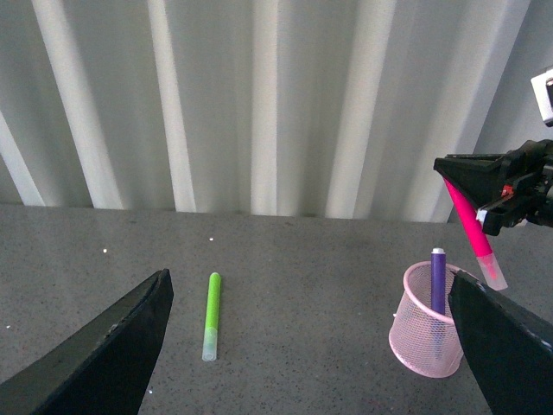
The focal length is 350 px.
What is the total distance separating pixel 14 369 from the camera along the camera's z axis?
370 mm

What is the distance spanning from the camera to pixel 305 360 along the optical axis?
1.292 ft

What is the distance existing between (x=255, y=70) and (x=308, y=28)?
0.098 metres

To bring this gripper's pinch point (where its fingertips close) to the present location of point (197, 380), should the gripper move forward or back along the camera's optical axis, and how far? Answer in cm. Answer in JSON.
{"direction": "forward", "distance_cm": 26.5}

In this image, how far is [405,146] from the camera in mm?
625

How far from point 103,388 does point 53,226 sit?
644mm

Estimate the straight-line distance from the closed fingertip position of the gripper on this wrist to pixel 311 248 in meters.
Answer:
0.481

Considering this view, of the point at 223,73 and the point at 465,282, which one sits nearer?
the point at 465,282

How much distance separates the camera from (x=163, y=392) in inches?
13.89

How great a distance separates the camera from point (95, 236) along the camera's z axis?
58.2 centimetres

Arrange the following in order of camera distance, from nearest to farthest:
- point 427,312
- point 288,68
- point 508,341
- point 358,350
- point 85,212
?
point 508,341 < point 427,312 < point 358,350 < point 288,68 < point 85,212

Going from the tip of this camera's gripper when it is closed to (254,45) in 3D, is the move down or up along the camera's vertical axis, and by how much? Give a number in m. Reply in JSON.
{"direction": "up", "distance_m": 0.271}

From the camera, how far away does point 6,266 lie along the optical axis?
1.675 ft

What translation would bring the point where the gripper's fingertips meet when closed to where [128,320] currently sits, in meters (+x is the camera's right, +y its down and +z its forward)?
(-0.042, 0.002, -0.026)

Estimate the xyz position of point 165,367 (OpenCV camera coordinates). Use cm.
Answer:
(-12.2, 17.1, 37.8)

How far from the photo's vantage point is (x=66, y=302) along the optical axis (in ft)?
1.492

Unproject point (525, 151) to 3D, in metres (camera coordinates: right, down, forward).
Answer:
(0.194, -0.047, 0.266)

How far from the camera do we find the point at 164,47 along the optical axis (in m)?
0.487

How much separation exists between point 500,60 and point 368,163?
0.793 ft

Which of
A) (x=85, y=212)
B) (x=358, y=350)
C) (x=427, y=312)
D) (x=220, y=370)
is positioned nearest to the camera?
(x=427, y=312)

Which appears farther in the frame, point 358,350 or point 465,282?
point 358,350

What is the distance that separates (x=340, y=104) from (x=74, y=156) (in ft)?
1.610

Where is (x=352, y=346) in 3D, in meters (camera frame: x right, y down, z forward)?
(0.091, 0.161, 0.414)

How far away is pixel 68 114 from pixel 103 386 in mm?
603

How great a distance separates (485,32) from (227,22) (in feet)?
1.216

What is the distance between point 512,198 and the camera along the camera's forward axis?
0.265 m

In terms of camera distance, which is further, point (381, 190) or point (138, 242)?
point (381, 190)
